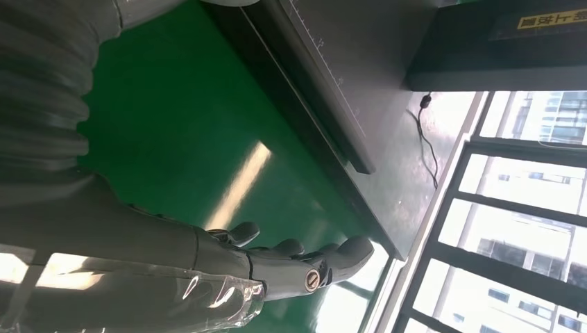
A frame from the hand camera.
measured depth of the spot at (411, 230) (centimetres): 53.5
line length the spot at (411, 230) to the spot at (252, 134) (centimetres): 35.2
camera range to the spot at (252, 134) (centimetres): 32.8
lens-to-spot at (201, 164) distance (centimetres): 29.5
viewer distance to the spot at (512, 184) (centimetres): 158.8
nearer to lens (the spot at (327, 126) / the spot at (387, 263)): spot at (327, 126)
the spot at (315, 176) range from camera (centimetres): 40.5
range the spot at (201, 164) to the spot at (327, 126) (centimetres): 13.3
